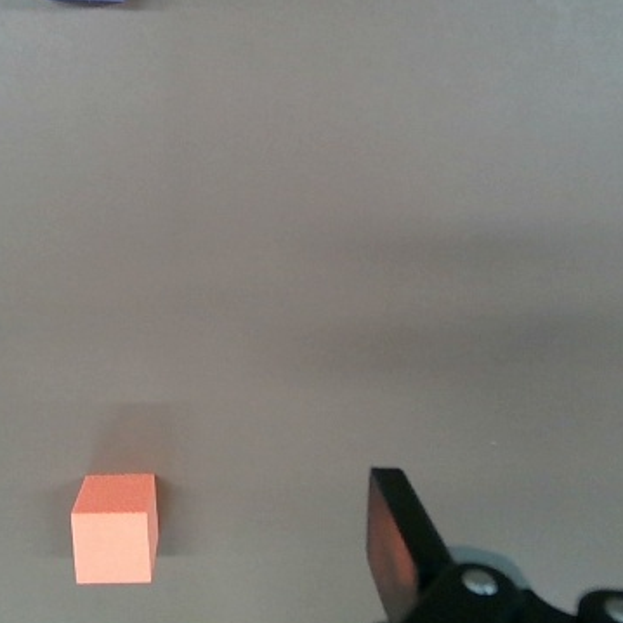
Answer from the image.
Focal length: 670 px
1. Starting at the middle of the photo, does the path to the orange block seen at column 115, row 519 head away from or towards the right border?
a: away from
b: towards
a
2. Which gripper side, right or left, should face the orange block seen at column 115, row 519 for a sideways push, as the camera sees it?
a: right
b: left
b
